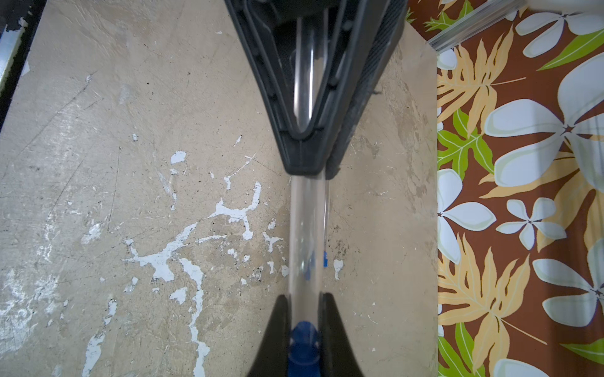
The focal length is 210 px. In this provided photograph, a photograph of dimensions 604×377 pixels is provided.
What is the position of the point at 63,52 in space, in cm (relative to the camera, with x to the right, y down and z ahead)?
(-22.2, -11.8, 19.7)

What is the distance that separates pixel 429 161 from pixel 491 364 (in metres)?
0.419

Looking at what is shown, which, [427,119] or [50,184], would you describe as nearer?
[50,184]

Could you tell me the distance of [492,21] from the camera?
0.538 m

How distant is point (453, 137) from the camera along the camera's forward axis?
1.882 feet

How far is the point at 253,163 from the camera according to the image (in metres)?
0.286

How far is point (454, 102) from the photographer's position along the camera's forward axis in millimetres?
588

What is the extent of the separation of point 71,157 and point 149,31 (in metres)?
0.149

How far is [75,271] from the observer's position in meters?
0.189

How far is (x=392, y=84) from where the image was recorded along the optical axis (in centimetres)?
47.6

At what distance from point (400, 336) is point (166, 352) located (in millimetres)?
406

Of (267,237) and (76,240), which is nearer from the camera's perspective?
(76,240)

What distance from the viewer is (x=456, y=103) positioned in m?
0.581

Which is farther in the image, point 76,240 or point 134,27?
point 134,27

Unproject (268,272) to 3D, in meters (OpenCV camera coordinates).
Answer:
(-0.043, 0.107, 0.284)

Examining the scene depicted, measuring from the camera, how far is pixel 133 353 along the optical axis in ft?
0.672

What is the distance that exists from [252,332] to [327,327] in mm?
239

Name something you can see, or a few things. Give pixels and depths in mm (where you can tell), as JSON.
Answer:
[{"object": "stopper", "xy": [304, 345], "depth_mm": 79}, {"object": "test tube", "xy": [307, 228]}]
